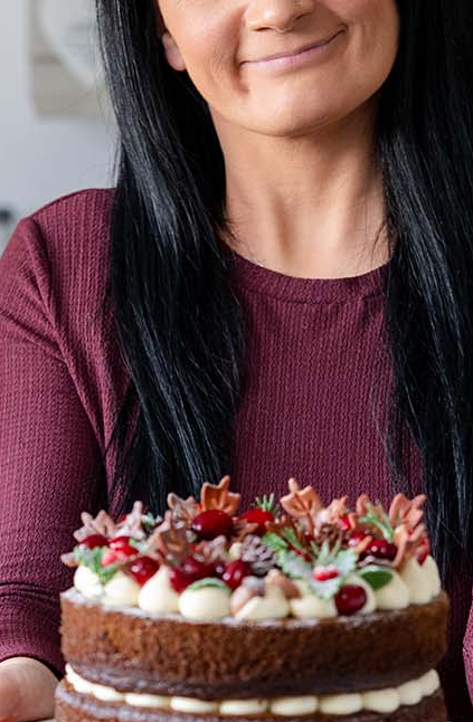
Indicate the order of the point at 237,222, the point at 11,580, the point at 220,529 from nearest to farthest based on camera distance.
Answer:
the point at 220,529
the point at 11,580
the point at 237,222

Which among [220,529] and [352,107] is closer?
[220,529]

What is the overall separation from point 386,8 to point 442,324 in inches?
9.3

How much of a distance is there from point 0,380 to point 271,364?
207 millimetres

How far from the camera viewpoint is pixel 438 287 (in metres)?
1.44

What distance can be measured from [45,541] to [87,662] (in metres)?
0.35

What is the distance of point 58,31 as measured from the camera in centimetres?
251

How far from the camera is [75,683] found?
1.01 m

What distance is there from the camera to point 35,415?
144cm

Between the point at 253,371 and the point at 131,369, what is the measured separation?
0.31 feet

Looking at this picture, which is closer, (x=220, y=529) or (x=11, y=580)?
(x=220, y=529)

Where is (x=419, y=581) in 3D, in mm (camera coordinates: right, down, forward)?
(96, 116, 1009)

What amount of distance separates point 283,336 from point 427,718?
0.55 meters

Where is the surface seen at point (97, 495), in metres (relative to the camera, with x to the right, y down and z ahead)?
(-0.10, 0.10, 1.45)

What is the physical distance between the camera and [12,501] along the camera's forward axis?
1.38m

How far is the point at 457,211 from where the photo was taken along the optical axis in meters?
1.46

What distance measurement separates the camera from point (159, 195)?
59.7 inches

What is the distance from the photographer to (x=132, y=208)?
1.53 metres

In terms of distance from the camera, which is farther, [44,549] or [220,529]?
[44,549]

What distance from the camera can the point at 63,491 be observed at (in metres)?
1.39

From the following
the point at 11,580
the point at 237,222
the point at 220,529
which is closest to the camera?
the point at 220,529

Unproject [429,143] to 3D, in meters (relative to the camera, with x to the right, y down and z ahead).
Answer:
(0.15, -0.17, 1.48)

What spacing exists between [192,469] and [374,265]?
221mm
